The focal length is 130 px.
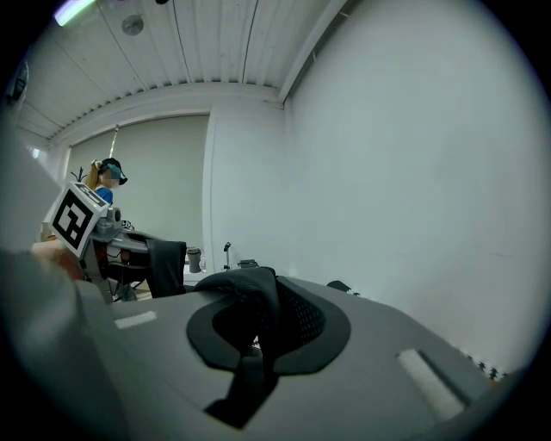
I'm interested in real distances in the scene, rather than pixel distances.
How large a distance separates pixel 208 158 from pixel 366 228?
1734mm

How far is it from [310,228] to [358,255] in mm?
571

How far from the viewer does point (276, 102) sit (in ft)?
5.16

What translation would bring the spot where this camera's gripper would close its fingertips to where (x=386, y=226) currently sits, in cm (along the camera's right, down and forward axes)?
(56.5, -0.7, 43.0)

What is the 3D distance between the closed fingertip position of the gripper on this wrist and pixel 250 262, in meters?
1.45

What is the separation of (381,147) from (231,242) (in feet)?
5.36

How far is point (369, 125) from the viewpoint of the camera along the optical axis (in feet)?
1.84

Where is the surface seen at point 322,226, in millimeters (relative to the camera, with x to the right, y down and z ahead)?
(398, 77, 1054)

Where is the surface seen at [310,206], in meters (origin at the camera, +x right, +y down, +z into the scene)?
(0.340, -0.111, 1.226)

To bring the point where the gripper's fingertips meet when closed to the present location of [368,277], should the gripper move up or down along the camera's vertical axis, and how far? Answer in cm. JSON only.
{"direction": "down", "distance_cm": 28.9}

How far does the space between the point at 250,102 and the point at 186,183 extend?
147.6cm

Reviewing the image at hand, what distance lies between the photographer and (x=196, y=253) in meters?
1.44

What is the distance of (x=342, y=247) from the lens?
32.80 inches

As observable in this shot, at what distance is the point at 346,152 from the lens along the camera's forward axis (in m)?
0.76

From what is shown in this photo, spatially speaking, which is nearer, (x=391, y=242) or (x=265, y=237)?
(x=391, y=242)

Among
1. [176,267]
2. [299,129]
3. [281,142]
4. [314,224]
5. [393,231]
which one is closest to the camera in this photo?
[176,267]

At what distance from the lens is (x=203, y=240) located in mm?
1440

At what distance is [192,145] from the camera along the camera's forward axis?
4.875 feet

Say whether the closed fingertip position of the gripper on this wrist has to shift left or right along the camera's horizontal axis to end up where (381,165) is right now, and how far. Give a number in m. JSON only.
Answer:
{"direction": "right", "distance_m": 0.564}

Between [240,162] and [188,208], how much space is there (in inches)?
36.00

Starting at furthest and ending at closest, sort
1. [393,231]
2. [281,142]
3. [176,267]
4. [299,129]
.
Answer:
[281,142]
[299,129]
[393,231]
[176,267]

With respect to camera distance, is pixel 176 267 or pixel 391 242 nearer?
pixel 176 267

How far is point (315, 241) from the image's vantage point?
1147 mm

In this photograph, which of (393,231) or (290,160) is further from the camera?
(290,160)

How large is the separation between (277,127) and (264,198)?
1037 millimetres

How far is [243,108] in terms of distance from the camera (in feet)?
4.87

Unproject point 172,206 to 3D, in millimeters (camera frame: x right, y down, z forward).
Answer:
(-1379, -155, 1483)
